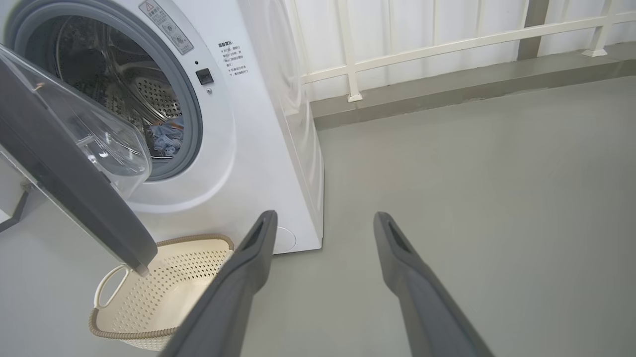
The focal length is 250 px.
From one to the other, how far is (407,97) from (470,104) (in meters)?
0.258

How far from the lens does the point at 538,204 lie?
0.542 metres

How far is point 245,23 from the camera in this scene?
32.2cm

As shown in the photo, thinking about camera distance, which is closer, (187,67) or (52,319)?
(187,67)

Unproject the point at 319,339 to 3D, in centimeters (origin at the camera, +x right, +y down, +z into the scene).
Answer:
(0.4, 29.5, 43.7)

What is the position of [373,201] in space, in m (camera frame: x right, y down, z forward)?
(0.160, 0.066, 0.693)

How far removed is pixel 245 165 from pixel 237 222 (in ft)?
0.521

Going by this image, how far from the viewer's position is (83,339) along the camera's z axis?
549 millimetres

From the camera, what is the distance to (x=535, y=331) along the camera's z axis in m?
0.360

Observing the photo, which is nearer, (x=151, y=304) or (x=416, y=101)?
(x=151, y=304)

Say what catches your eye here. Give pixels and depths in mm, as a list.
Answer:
- white panelled wall (397, 27): 984 mm
- darker grey raised strip (446, 87): 1020 mm

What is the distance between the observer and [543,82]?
0.926m

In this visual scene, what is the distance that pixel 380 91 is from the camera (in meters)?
1.147

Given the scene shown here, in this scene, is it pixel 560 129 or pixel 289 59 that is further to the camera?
pixel 560 129

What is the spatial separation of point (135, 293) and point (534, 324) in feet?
2.587

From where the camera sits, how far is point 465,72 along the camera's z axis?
109.3 centimetres

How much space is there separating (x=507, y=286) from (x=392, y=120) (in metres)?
0.770

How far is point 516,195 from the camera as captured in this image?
581 mm
